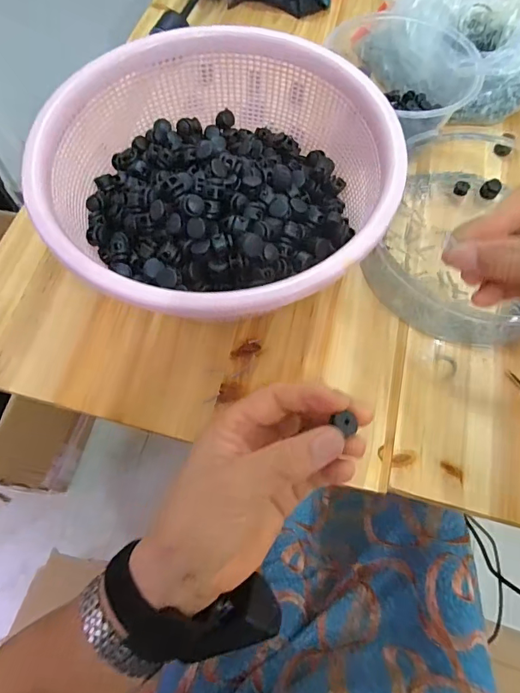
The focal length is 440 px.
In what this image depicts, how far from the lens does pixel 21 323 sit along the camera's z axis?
1.253 ft

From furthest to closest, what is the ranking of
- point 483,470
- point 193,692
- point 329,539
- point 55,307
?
point 329,539, point 193,692, point 55,307, point 483,470

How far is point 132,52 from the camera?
13.52 inches

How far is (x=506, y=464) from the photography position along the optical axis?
33.3 cm

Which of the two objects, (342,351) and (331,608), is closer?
(342,351)

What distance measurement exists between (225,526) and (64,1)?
1.535 m

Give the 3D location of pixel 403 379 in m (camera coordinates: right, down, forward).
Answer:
(0.117, 0.026, 0.359)

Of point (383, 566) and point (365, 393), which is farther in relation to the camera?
point (383, 566)

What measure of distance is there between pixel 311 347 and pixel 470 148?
0.293m

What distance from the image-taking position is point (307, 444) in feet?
0.738

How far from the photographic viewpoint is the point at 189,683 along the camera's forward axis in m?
0.447

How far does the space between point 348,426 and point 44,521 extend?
42.96 inches

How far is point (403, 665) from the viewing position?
475mm

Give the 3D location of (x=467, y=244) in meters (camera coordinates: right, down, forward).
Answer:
(0.113, -0.056, 0.236)

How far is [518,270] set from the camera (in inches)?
8.58

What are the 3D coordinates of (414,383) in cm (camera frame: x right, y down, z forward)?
(12.6, 3.0, 35.9)

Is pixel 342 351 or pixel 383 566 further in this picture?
pixel 383 566

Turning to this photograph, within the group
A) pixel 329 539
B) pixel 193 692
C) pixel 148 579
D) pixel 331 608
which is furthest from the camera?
pixel 329 539

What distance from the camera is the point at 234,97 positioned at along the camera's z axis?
1.579 feet

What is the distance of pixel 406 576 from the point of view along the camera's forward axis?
0.551m

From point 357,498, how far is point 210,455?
0.548 metres

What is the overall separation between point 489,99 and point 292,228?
0.949ft

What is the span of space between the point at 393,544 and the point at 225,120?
553 millimetres
